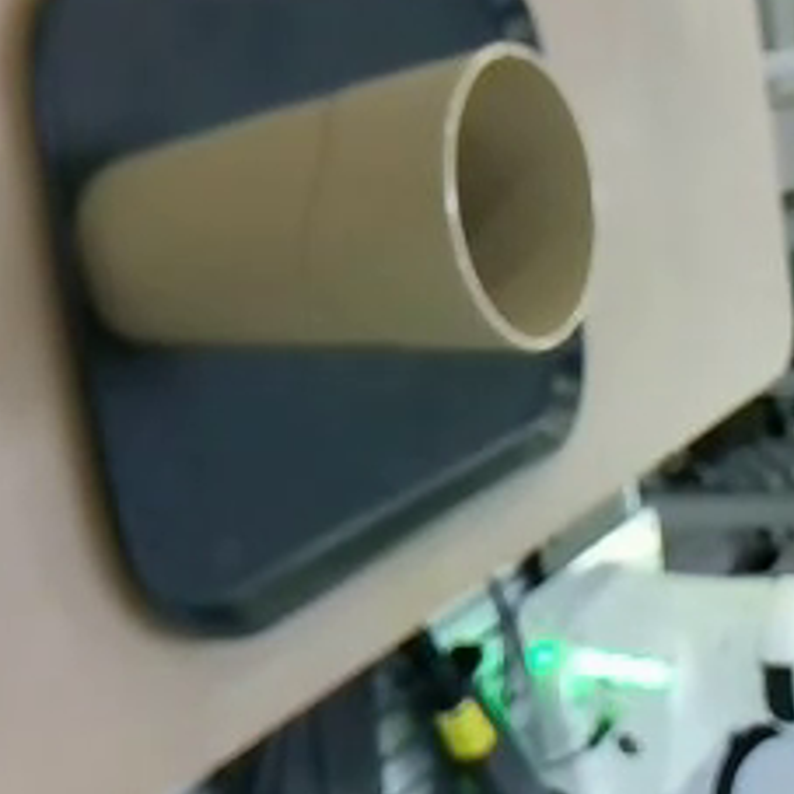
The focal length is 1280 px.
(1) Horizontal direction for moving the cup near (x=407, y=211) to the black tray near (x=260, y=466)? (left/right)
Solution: left
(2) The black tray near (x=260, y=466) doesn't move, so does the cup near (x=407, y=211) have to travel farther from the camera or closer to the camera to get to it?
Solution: farther
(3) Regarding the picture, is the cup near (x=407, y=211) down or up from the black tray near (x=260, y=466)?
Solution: up
